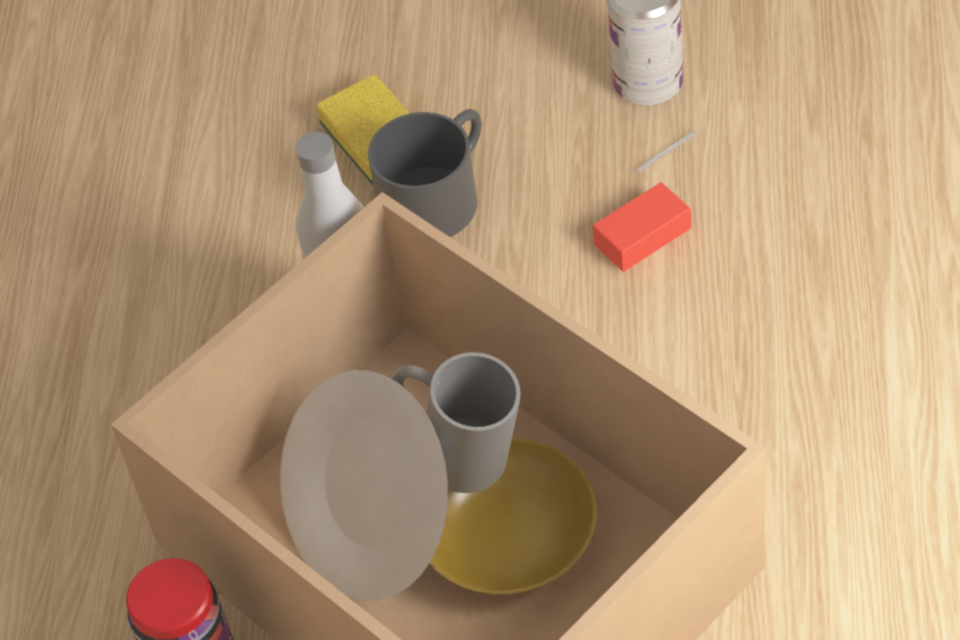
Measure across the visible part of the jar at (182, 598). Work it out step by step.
Actual span ~ 6.8 cm
Edge pixels: (126, 598), (218, 598)
Span in pixels = 218 - 126 = 92 px
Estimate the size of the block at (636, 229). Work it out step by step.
Actual span ~ 8.4 cm
Edge pixels: (602, 252), (681, 200)
Span in pixels = sqrt((681 - 602)**2 + (252 - 200)**2) = 95 px
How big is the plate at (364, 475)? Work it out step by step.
Actual span ~ 18.2 cm
Edge pixels: (364, 371), (364, 599)
Span in pixels = 599 - 371 = 228 px
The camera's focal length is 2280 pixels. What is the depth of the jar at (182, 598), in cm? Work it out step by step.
Depth = focal length * actual span / span in pixels = 2280 * 6.8 / 92 = 168.5 cm
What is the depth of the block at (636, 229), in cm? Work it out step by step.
Depth = focal length * actual span / span in pixels = 2280 * 8.4 / 95 = 201.6 cm
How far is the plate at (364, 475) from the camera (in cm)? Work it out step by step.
Depth = focal length * actual span / span in pixels = 2280 * 18.2 / 228 = 182.0 cm
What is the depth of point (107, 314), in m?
2.042
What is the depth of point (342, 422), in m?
1.841
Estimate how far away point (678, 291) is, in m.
1.997
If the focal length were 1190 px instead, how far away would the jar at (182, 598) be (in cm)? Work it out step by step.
Depth = focal length * actual span / span in pixels = 1190 * 6.8 / 92 = 88.0 cm
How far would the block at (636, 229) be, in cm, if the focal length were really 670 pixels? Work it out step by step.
Depth = focal length * actual span / span in pixels = 670 * 8.4 / 95 = 59.2 cm
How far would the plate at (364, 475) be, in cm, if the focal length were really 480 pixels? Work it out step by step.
Depth = focal length * actual span / span in pixels = 480 * 18.2 / 228 = 38.3 cm
